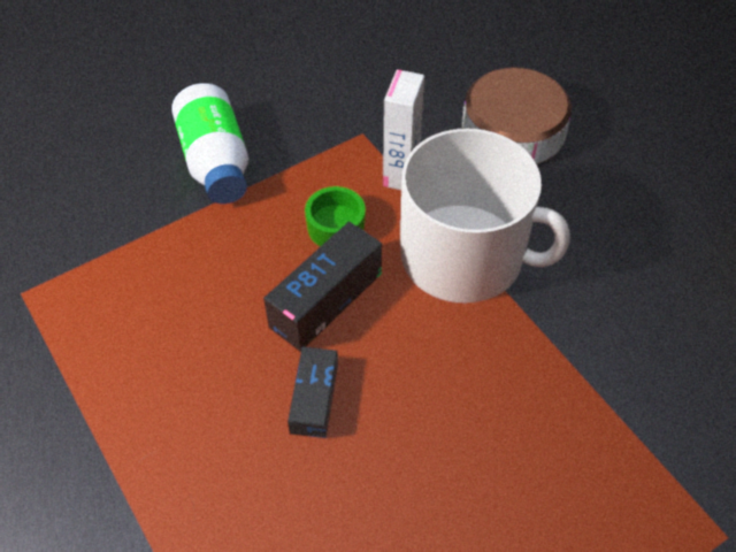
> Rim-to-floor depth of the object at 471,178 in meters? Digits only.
0.080
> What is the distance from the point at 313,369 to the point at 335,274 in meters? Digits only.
0.067
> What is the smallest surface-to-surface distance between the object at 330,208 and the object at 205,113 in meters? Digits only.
0.049
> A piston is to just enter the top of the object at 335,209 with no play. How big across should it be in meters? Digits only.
0.037
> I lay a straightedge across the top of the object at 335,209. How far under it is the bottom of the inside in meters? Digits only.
0.016
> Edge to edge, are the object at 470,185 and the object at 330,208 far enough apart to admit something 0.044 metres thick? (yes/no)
no
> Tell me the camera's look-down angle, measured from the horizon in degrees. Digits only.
54
